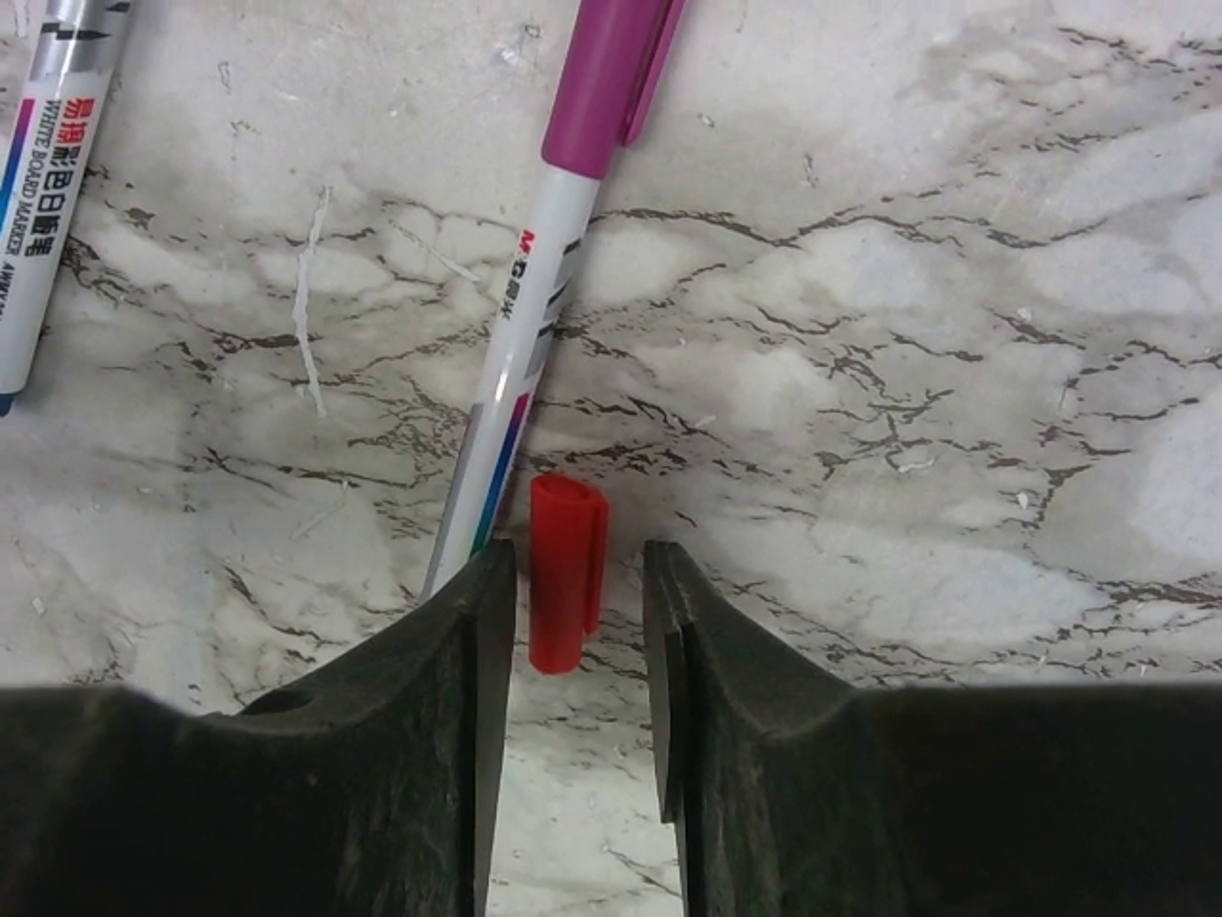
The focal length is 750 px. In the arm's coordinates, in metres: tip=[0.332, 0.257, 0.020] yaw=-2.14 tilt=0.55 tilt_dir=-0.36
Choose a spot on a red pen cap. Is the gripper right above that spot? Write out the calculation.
Red pen cap: at (566, 507)
Where the gripper would land: (580, 554)
Error right in the picture ≈ -0.002 m
Error up in the picture ≈ 0.012 m
Picture right, in the arm's axes = (cos(yaw), sin(yaw)) = (cos(-2.14), sin(-2.14)) = (-0.539, -0.842)
Picture up, in the arm's axes = (-sin(yaw), cos(yaw)) = (0.842, -0.539)
Move = error right · picture right + error up · picture up = -0.002 · (-0.539, -0.842) + 0.012 · (0.842, -0.539) = (0.011, -0.005) m
Target = tip + move = (0.332, 0.257) + (0.011, -0.005) = (0.343, 0.252) m
Length of the move = √(0.011² + (-0.005)²) = 0.012 m
Lined up (within 0.02 m)? 0.012 < 0.02, so yes
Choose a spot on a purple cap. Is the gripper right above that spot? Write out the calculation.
Purple cap: at (621, 37)
Where the gripper would land: (580, 554)
Error right in the picture ≈ 0.009 m
Error up in the picture ≈ 0.089 m
Picture right, in the arm's axes = (cos(yaw), sin(yaw)) = (cos(-2.14), sin(-2.14)) = (-0.539, -0.842)
Picture up, in the arm's axes = (-sin(yaw), cos(yaw)) = (0.842, -0.539)
Move = error right · picture right + error up · picture up = 0.009 · (-0.539, -0.842) + 0.089 · (0.842, -0.539) = (0.070, -0.056) m
Target = tip + move = (0.332, 0.257) + (0.070, -0.056) = (0.402, 0.201) m
Length of the move = √(0.070² + (-0.056)²) = 0.090 m
Lined up (within 0.02 m)? 0.090 ≥ 0.02, so no
